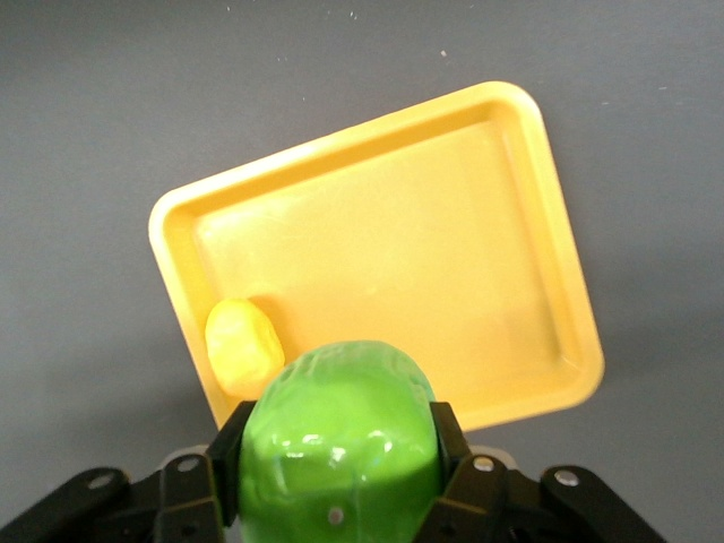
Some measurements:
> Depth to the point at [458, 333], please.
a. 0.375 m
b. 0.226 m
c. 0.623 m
a.
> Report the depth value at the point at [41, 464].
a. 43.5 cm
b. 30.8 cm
a.
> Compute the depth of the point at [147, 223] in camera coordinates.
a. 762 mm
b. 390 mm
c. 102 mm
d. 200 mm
b.
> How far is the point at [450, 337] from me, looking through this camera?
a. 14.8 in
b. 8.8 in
a.
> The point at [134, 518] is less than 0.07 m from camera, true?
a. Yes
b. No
b.
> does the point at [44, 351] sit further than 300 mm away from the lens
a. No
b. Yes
b.
